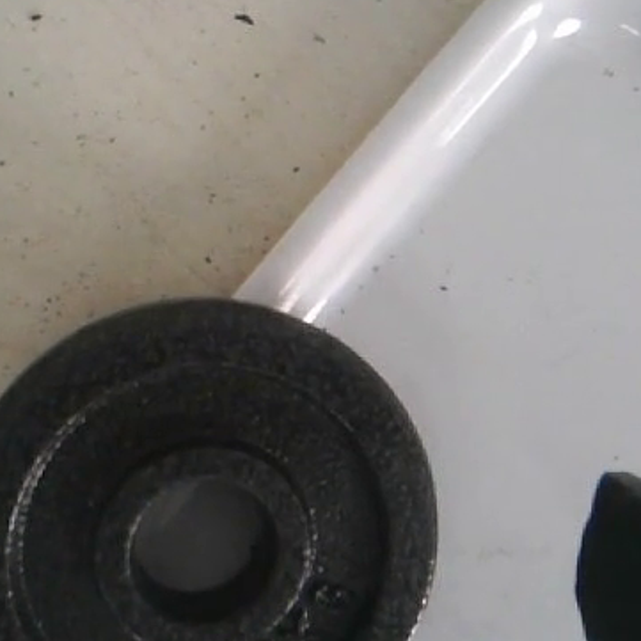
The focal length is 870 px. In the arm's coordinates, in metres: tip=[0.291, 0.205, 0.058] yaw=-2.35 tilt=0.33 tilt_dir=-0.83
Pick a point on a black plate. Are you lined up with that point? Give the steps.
Black plate: pixel (197, 540)
Where the gripper would land: (216, 468)
Gap right in the picture ≈ -0.003 m
Gap up in the picture ≈ -0.018 m
Picture right, in the arm's axes = (cos(yaw), sin(yaw)) = (cos(-2.35), sin(-2.35)) = (-0.703, -0.711)
Picture up, in the arm's axes = (-sin(yaw), cos(yaw)) = (0.711, -0.703)
Move = gap right * picture right + gap up * picture up = -0.003 * (-0.703, -0.711) + (-0.018) * (0.711, -0.703) = (-0.011, 0.015) m
Target = tip + move = (0.291, 0.205) + (-0.011, 0.015) = (0.280, 0.220) m
Distance to move = sqrt((-0.011)^2 + 0.015^2) = 0.019 m
Lined up (within 0.02 m)? 0.019 < 0.02, so yes
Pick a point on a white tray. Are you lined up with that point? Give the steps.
White tray: pixel (586, 263)
Where the gripper would land: (216, 468)
Gap right in the picture ≈ 0.079 m
Gap up in the picture ≈ 0.040 m
Picture right, in the arm's axes = (cos(yaw), sin(yaw)) = (cos(-2.35), sin(-2.35)) = (-0.703, -0.711)
Picture up, in the arm's axes = (-sin(yaw), cos(yaw)) = (0.711, -0.703)
Move = gap right * picture right + gap up * picture up = 0.079 * (-0.703, -0.711) + 0.040 * (0.711, -0.703) = (-0.027, -0.084) m
Target = tip + move = (0.291, 0.205) + (-0.027, -0.084) = (0.264, 0.121) m
Distance to move = sqrt((-0.027)^2 + (-0.084)^2) = 0.088 m
Lined up (within 0.02 m)? 0.088 >= 0.02, so no
